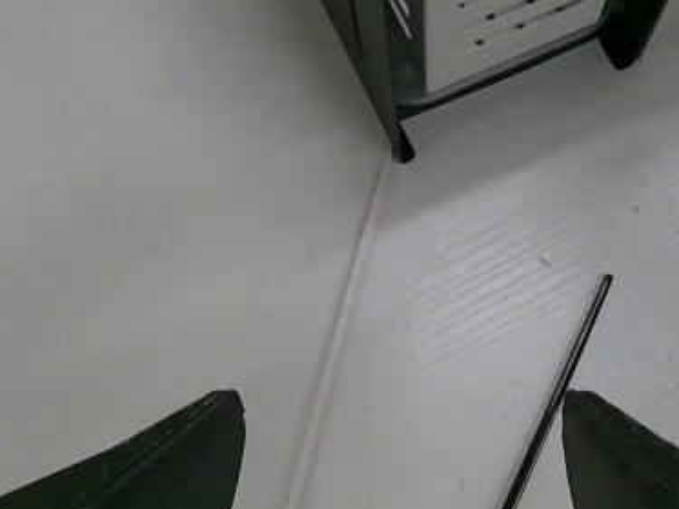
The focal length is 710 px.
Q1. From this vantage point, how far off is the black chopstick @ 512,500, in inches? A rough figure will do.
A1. 10 inches

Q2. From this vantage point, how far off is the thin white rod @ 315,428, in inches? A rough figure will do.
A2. 11 inches

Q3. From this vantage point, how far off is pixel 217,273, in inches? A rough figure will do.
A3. 11 inches

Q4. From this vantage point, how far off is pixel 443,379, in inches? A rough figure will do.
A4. 11 inches

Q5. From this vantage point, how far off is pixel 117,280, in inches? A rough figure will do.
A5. 12 inches

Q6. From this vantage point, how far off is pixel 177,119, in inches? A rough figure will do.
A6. 12 inches

